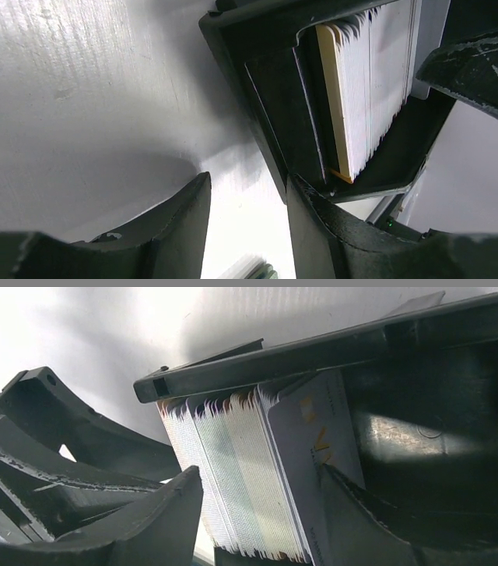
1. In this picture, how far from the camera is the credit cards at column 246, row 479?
16 centimetres
